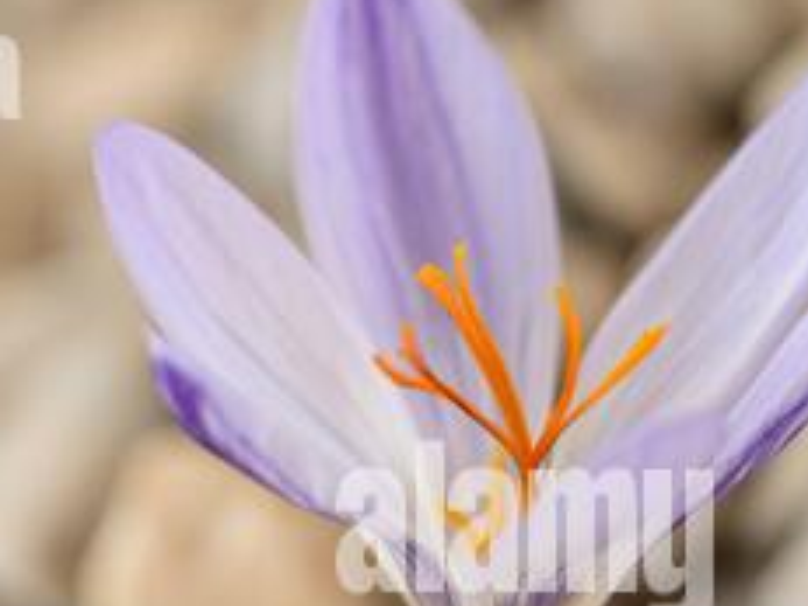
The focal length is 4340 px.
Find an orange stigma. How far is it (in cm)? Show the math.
Position in the image: (501, 376)
Opposite edges: (404, 331), (599, 401)
Size in the image = sqrt((599 - 404)^2 + (401 - 331)^2) = 207 px
True size: about 1.4 cm
Distance = focal length * true size / size in the image = 4340 * 1.4 / 207 = 29.4 cm
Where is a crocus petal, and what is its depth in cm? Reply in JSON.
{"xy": [424, 173], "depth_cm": 30.0}
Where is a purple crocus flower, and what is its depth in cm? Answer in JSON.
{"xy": [487, 355], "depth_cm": 28.6}
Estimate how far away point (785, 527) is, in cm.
37.7
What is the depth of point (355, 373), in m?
0.291
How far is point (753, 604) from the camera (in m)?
0.373
